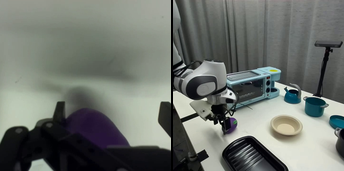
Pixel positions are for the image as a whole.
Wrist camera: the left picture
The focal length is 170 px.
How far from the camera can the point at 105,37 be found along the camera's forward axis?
170 millimetres

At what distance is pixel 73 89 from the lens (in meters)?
0.182

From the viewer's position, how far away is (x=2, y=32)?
0.510 feet

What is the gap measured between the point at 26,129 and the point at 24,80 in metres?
0.075

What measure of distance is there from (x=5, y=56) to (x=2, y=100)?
4.5 cm

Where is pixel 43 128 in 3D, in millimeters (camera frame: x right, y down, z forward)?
(-27, 27, 111)

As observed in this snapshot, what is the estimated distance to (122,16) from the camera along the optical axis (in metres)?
0.166

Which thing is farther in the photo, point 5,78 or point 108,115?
point 108,115

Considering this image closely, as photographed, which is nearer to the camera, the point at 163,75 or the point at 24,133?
the point at 24,133

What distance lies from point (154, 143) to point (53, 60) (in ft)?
0.521

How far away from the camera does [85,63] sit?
0.575ft

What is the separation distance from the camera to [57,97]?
182mm

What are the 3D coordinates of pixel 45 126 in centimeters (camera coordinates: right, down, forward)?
(-2.6, 2.6, 11.2)

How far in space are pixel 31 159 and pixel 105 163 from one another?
0.060 meters

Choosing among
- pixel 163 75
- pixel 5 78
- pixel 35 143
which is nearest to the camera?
pixel 35 143

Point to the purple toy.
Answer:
(91, 125)

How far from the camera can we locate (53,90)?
0.179 m

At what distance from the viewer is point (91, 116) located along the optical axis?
0.529ft
